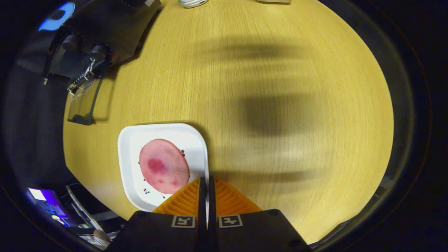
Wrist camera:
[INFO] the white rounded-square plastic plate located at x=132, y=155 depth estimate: 18.2 centimetres
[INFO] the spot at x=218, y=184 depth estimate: 12.9 centimetres
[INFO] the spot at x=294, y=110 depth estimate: 13.3 centimetres
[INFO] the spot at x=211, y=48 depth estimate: 15.9 centimetres
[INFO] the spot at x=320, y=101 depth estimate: 12.5 centimetres
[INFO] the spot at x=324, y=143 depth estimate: 12.3 centimetres
